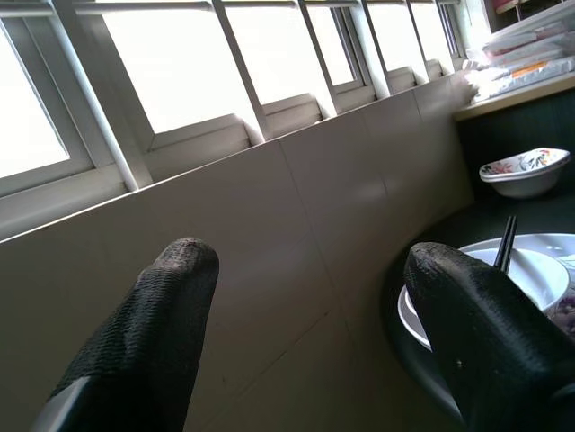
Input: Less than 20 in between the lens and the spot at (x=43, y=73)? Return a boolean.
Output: True
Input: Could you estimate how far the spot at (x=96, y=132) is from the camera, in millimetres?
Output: Maybe 395 mm.
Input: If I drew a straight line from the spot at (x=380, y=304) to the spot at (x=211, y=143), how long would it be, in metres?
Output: Around 0.315 m.
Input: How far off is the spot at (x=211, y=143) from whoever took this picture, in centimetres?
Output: It's roughly 49.3 cm from the lens.
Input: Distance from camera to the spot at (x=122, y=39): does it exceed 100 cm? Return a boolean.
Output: False
